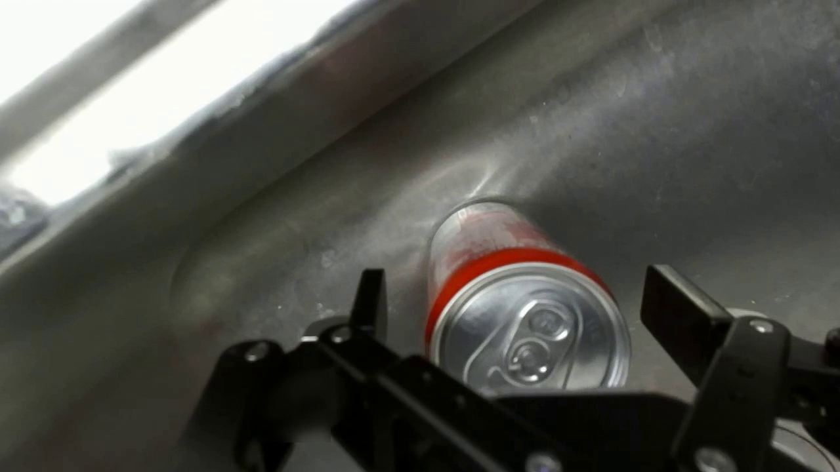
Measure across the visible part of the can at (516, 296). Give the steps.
Actual size ≈ 5.2 cm
Endpoints: (429, 302), (608, 290)
Size in the image = sqrt((608 - 429)^2 + (302 - 290)^2) = 179 px
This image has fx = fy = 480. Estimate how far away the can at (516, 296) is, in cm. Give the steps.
Depth = focal length * actual size / size in the image = 480 * 5.2 / 179 = 13.9 cm
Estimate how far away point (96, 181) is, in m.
0.101
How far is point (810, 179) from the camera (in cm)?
22.4
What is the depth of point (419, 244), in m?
0.235
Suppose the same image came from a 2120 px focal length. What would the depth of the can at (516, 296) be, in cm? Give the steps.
Depth = focal length * actual size / size in the image = 2120 * 5.2 / 179 = 61.6 cm
